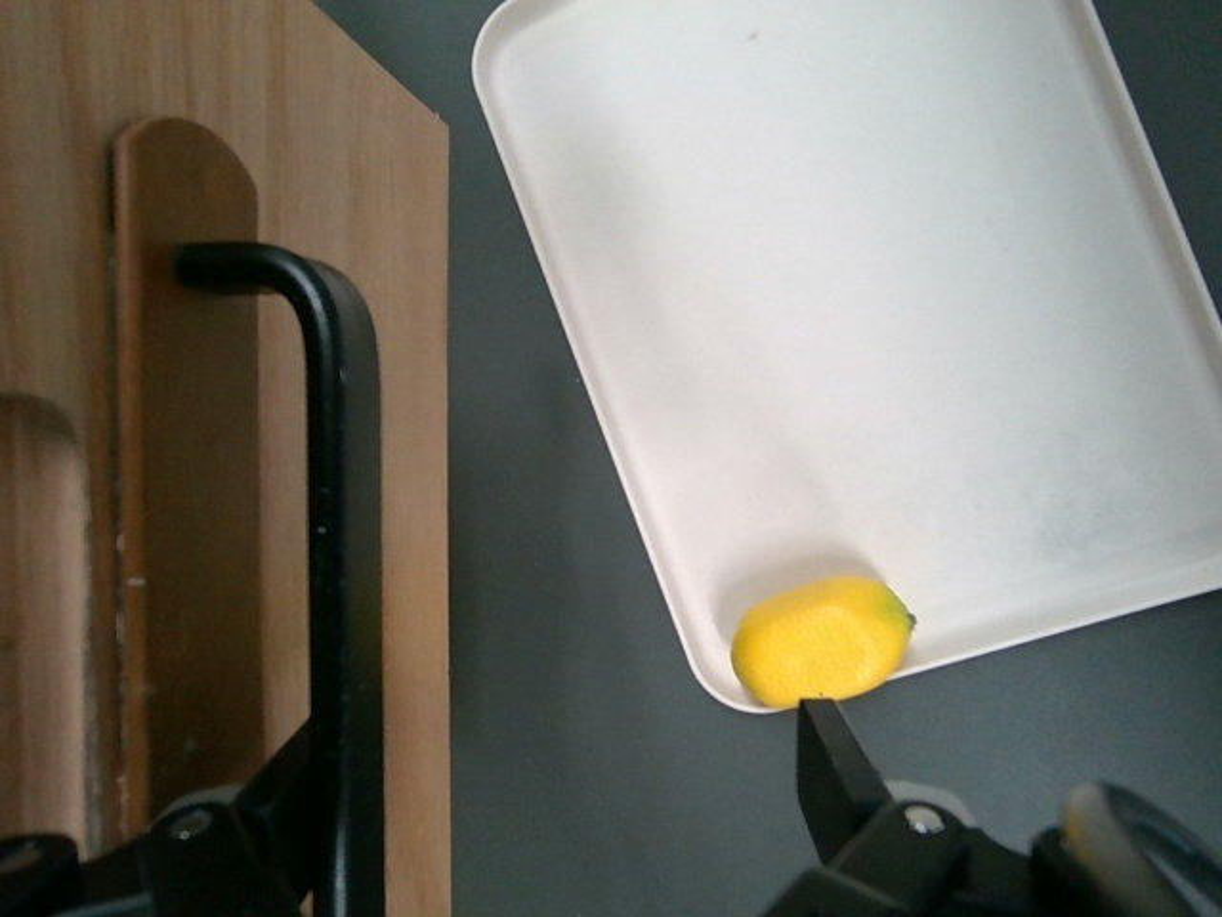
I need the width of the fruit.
approximately 5.1cm
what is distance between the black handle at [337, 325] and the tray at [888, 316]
approximately 29.0cm
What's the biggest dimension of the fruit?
approximately 8.2cm
